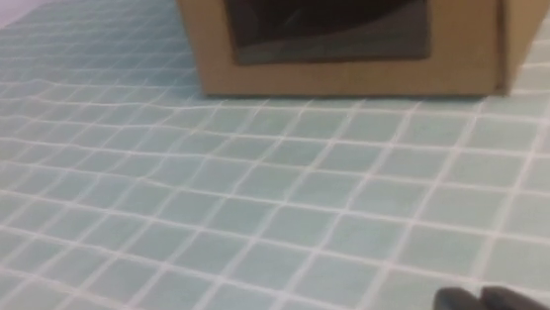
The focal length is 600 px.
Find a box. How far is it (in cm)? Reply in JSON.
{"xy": [269, 34], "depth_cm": 50.5}
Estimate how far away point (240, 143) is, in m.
0.504
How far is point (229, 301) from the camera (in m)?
0.356
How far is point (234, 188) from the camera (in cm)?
45.2
